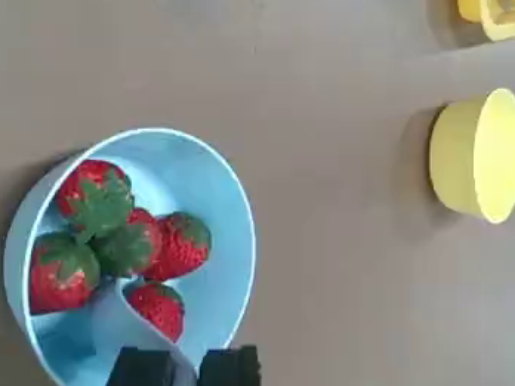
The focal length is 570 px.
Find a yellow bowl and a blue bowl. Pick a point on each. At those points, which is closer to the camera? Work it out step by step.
Yellow bowl: pixel (472, 185), depth ~ 46.8 cm
Blue bowl: pixel (176, 170), depth ~ 27.6 cm
Compare the depths: 27.6 < 46.8
Answer: blue bowl
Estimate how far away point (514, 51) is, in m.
0.629
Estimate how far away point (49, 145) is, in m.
0.256
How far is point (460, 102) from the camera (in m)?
0.504
